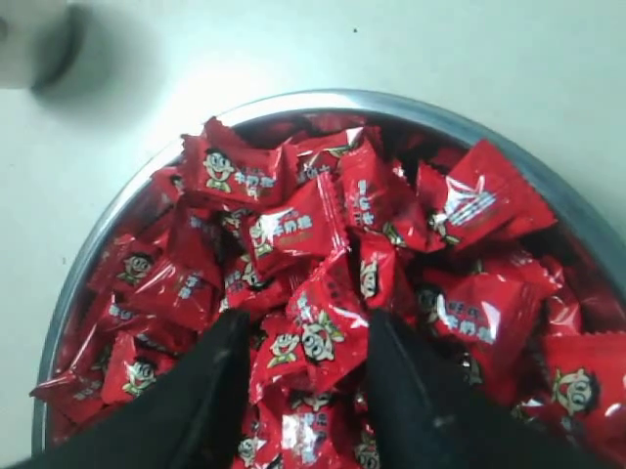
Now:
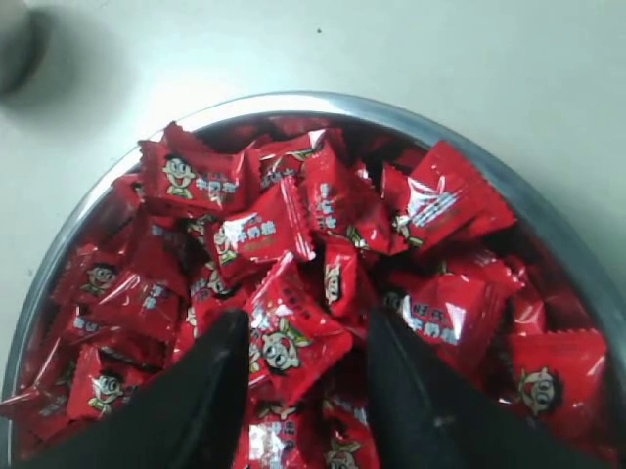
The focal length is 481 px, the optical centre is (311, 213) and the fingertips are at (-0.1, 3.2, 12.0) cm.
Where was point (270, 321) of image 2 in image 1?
[311, 312]
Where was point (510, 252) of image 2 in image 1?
[547, 253]
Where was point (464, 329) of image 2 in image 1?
[499, 329]
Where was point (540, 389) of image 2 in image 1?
[576, 390]
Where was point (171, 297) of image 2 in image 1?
[206, 288]
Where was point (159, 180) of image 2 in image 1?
[199, 173]
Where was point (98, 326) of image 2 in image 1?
[132, 315]
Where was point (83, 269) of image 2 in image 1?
[120, 258]
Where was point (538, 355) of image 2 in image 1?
[574, 356]
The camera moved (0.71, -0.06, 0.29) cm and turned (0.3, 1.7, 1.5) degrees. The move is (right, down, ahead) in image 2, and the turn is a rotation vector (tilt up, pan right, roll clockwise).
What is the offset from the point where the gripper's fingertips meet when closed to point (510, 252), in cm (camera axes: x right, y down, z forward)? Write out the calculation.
Same point in image 1: (547, 253)
Lens distortion: small
With the camera's turn undone = (547, 253) rotated by (-0.3, -1.7, -1.5) degrees = (531, 249)
Parallax in x = 531 − 510 = 21 px
Pixels from centre = 531 − 311 = 220 px
Depth = (focal length × move right − pixels from centre × move ahead) / parallax = (481 × 0.71 − 220 × 0.29) / 21 = (341.51 − 63.8) / 21 = 277.71 / 21 = 13.2 cm
Right of the camera = (x − centre x) × depth / focal length = (510 − 311) × 13.2 / 481 = 5.5 cm
Down from the camera = (y − centre y) × depth / focal length = (252 − 213) × 13.2 / 481 = 1.1 cm
From the fingertips = (right, down, depth) − fingertips = (5.5, 1.1, 13.2) − (-0.1, 3.2, 12.0) = (5.6, -2.1, 1.2) cm
Between the fingers? no
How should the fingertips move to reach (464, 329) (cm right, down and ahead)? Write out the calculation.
Same point in image 1: (499, 329)
Lens distortion: small
With the camera's turn undone = (499, 329) rotated by (-0.3, -1.7, -1.5) degrees = (486, 326)
Parallax in x = 486 − 464 = 22 px
Pixels from centre = 486 − 311 = 175 px
Depth = (focal length × move right − pixels from centre × move ahead) / parallax = (481 × 0.71 − 175 × 0.29) / 22 = (341.51 − 50.75) / 22 = 290.76 / 22 = 13.2 cm
Right of the camera = (x − centre x) × depth / focal length = (464 − 311) × 13.2 / 481 = 4.2 cm
Down from the camera = (y − centre y) × depth / focal length = (329 − 213) × 13.2 / 481 = 3.2 cm
From the fingertips = (right, down, depth) − fingertips = (4.2, 3.2, 13.2) − (-0.1, 3.2, 12.0) = (4.3, 0.0, 1.2) cm
Between the fingers? maybe
